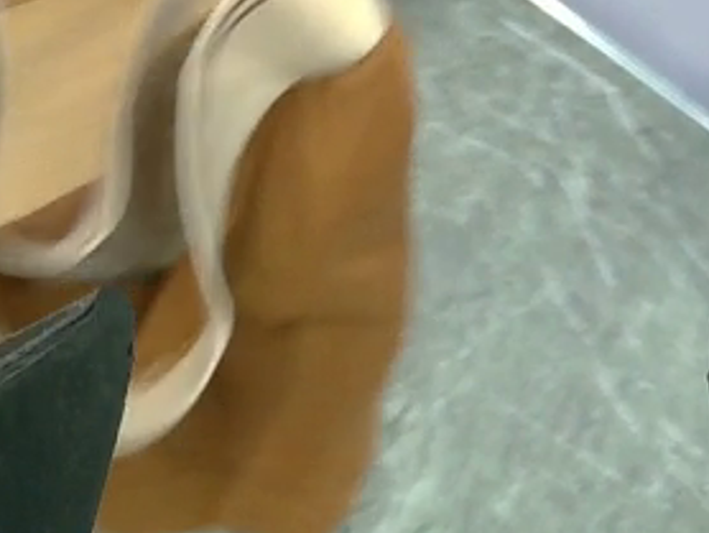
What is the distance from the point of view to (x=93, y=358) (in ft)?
0.455

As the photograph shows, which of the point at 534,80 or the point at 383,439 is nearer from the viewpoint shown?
the point at 383,439

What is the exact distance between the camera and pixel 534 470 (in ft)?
1.800

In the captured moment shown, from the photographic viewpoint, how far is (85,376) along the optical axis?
0.445 ft

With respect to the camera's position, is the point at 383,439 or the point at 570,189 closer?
the point at 383,439

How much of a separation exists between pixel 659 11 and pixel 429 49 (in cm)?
21.5

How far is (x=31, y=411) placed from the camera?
121 mm

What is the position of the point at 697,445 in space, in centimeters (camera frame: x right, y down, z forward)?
(20.7, 10.8, 59.0)

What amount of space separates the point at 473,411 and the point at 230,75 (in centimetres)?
34.6

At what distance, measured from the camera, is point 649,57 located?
807 millimetres

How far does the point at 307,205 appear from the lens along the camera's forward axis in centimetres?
27.6

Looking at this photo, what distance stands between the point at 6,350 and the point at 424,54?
592 mm

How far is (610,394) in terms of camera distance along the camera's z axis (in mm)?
590

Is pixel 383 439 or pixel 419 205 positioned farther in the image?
pixel 419 205

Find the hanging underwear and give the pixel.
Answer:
(289, 279)

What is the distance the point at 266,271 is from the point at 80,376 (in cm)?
16.0

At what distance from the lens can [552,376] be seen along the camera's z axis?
584 millimetres

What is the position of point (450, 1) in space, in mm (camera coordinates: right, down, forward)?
(71, -196, 725)
